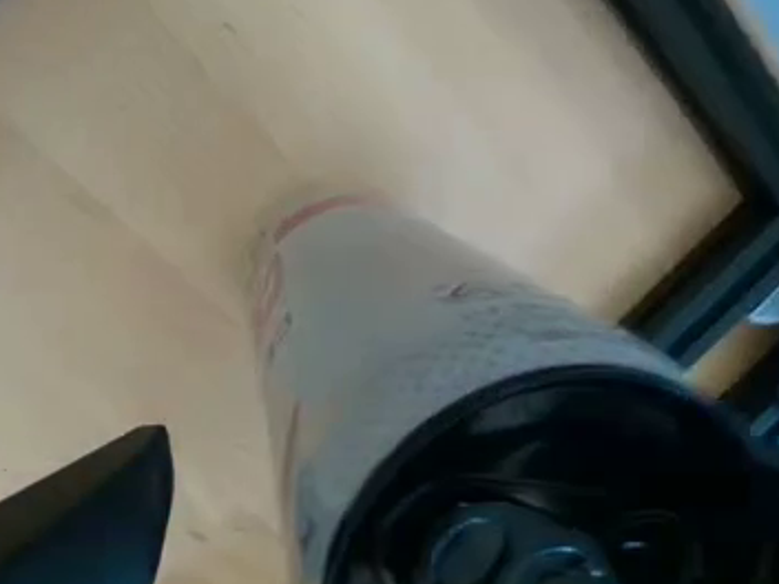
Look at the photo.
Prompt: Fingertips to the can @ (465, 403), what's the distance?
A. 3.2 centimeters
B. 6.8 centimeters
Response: A. 3.2 centimeters

